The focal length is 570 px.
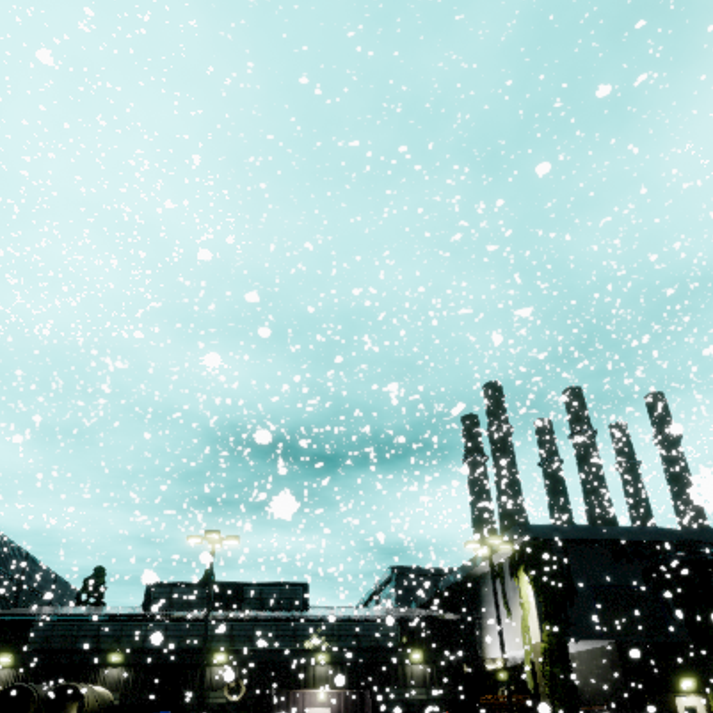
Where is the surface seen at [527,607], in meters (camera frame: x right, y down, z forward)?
(8.66, 12.88, 27.44)

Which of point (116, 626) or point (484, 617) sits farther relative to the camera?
point (484, 617)

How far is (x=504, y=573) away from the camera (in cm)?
3179

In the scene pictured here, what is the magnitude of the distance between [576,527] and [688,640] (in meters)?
7.97

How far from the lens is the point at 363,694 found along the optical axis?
109 ft

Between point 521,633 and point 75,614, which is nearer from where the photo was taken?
point 521,633

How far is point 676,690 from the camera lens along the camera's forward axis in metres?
26.2

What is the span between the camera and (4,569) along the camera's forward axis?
42138 mm

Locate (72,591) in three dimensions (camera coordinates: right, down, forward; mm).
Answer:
(-30449, 25429, 57309)

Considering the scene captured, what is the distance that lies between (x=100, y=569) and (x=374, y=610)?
34.4 metres

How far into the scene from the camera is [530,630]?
27114 millimetres

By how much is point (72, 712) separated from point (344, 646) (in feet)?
50.3

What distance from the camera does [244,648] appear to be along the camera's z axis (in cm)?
2979

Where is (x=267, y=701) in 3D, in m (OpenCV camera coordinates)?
(-5.21, 20.35, 30.67)

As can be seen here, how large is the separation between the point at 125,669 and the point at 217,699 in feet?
18.5

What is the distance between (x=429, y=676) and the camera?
32.8 meters

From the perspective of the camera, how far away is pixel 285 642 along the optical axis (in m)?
32.8

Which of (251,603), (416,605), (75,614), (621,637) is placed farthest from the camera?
(416,605)

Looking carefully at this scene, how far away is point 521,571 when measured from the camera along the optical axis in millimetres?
28553

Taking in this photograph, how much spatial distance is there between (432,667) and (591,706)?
915 cm

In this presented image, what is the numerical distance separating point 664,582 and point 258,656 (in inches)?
918

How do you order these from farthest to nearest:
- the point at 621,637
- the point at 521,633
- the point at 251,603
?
the point at 251,603, the point at 521,633, the point at 621,637
